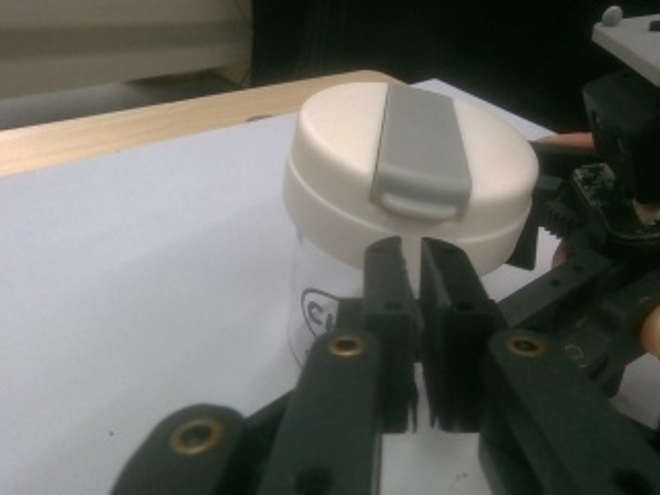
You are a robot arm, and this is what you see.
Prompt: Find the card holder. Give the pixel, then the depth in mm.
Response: I can't spot any card holder.

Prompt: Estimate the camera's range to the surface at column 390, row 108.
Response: 148 millimeters

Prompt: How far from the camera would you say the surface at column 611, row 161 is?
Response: 139 millimeters

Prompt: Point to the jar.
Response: column 409, row 172

